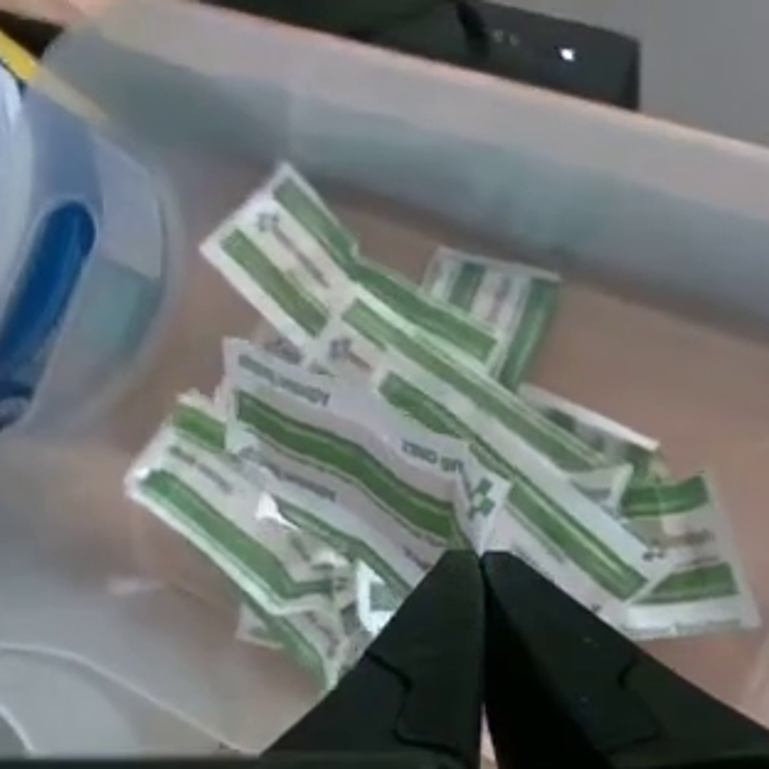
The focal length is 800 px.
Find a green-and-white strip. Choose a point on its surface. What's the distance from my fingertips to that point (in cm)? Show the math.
Where the fingertips would meet: at (489, 579), depth ≈ 10.9 cm
Green-and-white strip: at (504, 292), depth ≈ 20.2 cm
Ahead = object depth - fingertip depth = 20.2 - 10.9 = 9.3 cm
Right of the fingertips ≈ 1.3 cm
Down from the fingertips ≈ -5.7 cm
Distance = √(ahead² + right² + down²) = √(9.3² + 1.3² + (-5.7)²) = 11.0 cm
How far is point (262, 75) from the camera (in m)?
0.16
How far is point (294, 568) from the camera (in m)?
0.20
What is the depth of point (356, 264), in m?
0.21
